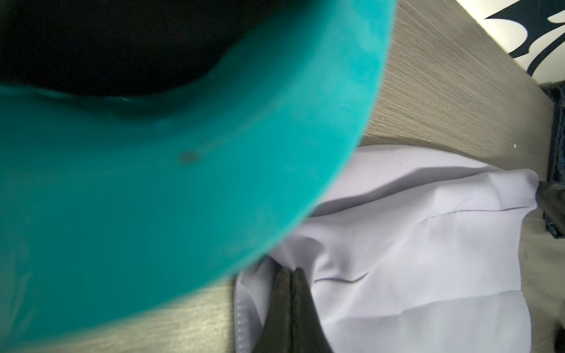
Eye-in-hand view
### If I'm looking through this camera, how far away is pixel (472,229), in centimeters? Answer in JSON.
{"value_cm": 20.5}

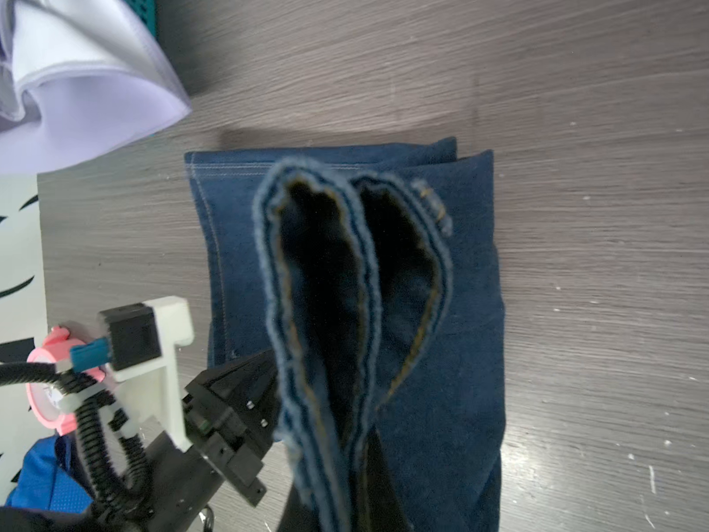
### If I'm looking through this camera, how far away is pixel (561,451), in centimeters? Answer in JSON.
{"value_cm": 21.2}

